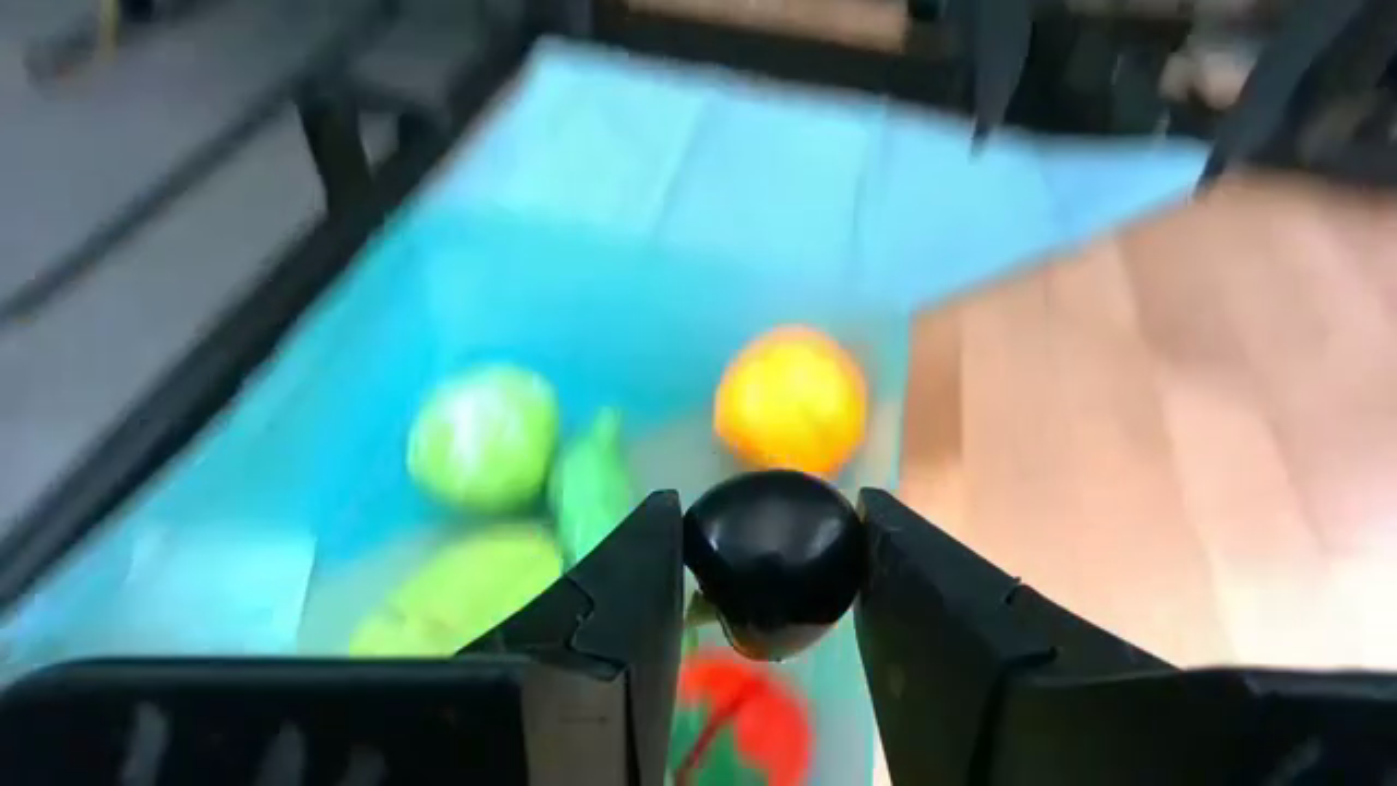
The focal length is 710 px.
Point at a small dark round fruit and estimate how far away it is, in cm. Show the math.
Position in the image: (773, 531)
Endpoints: (736, 477), (825, 632)
Span in the image = √((825 − 736)² + (632 − 477)²) = 179 px
Actual span ≈ 2.3 cm
Depth = focal length × actual span / span in the image = 710 × 2.3 / 179 = 9.1 cm
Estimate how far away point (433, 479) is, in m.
0.227
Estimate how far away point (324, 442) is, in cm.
23.7
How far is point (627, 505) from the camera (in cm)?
22.9
